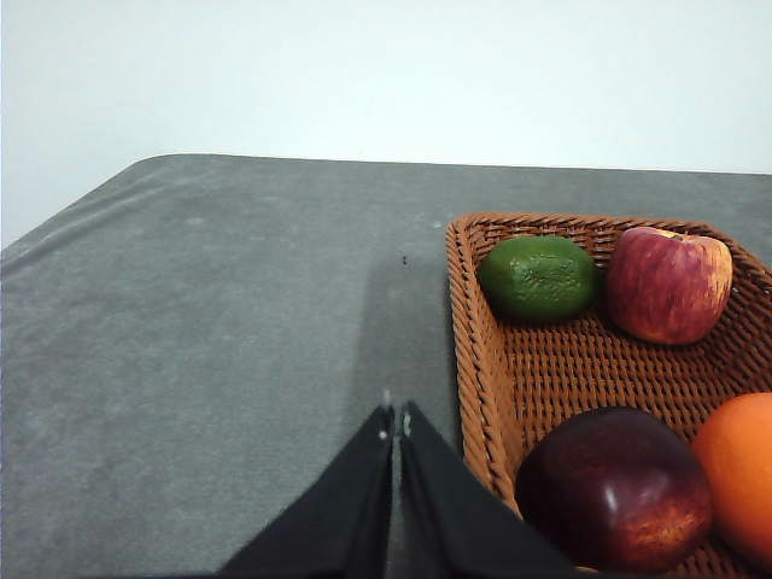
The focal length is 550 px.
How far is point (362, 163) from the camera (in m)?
0.733
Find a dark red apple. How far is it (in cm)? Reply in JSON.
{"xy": [615, 489], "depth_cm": 19.0}
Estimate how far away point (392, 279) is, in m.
0.451
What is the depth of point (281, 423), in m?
0.303
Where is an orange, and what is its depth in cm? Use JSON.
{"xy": [742, 472], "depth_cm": 20.6}
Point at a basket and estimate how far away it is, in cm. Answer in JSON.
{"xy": [483, 350], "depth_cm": 25.9}
